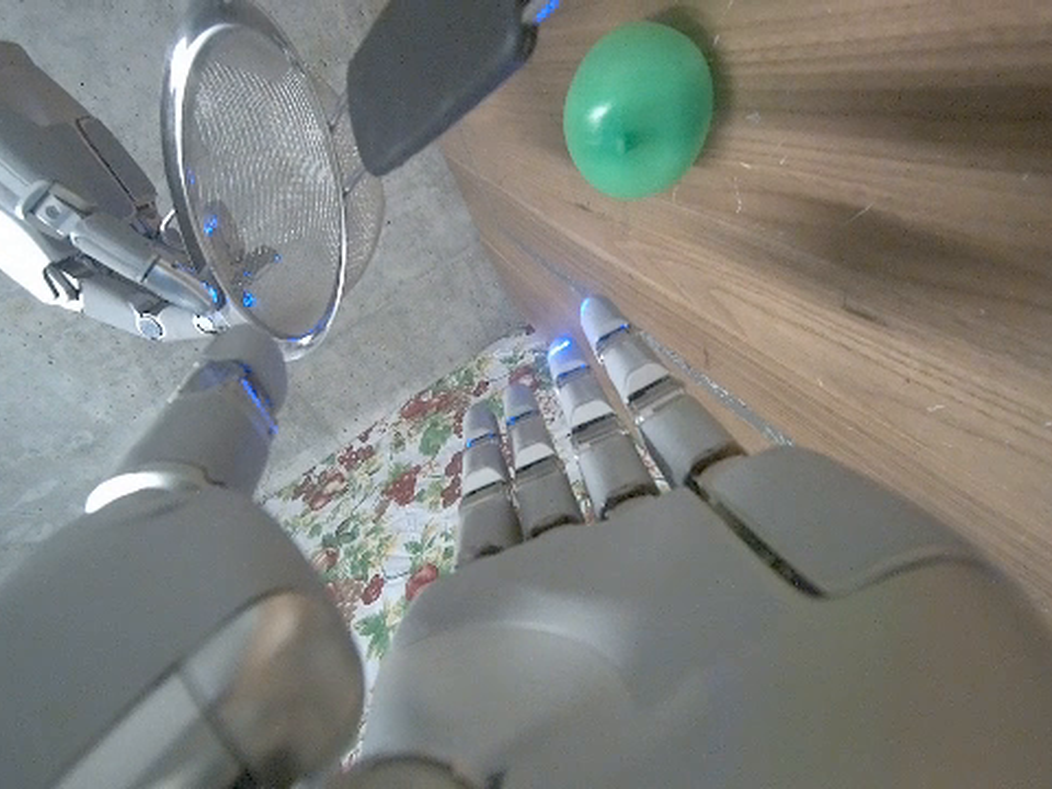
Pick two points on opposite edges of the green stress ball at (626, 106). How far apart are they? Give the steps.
Physical size ≈ 6.3 cm
Edge pixels: (571, 88), (704, 133)
Size in the image = √((704 - 571)² + (133 - 88)²) = 140 px
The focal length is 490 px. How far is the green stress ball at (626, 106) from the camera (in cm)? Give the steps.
Depth = focal length · physical size / size in the image = 490 · 6.3 / 140 = 22.1 cm
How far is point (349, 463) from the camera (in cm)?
104.0
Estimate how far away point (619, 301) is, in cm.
50.0
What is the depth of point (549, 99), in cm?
40.4
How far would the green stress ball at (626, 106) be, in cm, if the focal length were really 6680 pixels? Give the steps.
Depth = focal length · physical size / size in the image = 6680 · 6.3 / 140 = 300.6 cm
